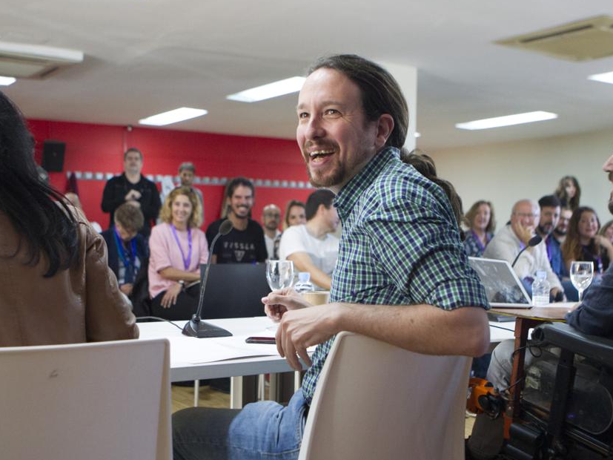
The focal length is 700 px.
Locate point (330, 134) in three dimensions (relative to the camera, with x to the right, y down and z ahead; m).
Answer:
(0.05, -0.20, 1.50)

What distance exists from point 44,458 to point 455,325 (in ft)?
2.32

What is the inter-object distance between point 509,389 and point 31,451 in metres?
1.63

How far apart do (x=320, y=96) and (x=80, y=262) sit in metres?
0.62

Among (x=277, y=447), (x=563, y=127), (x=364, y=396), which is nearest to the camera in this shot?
(x=364, y=396)

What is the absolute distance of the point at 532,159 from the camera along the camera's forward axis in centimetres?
1179

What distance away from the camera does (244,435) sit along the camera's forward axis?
1.53 meters

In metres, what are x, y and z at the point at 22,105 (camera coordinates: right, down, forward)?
(-3.56, -1.56, 8.59)

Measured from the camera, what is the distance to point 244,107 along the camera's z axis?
8.71 m

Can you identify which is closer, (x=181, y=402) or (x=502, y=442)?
(x=502, y=442)

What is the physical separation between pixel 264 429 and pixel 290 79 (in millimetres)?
5966

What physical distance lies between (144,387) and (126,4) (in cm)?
392

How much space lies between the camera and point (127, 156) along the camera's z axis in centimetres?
787

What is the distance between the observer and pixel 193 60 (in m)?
6.18

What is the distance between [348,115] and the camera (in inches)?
59.3

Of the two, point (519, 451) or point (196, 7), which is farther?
point (196, 7)

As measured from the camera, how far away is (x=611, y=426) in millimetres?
1912

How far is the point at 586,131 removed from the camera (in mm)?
10670

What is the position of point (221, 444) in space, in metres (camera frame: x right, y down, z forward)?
(-0.19, 0.48, 1.55)

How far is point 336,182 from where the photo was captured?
4.95ft

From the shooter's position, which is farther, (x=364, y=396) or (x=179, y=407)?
(x=179, y=407)

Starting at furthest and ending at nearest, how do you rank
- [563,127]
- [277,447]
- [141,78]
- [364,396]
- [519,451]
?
[563,127], [141,78], [519,451], [277,447], [364,396]

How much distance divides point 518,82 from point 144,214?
430cm
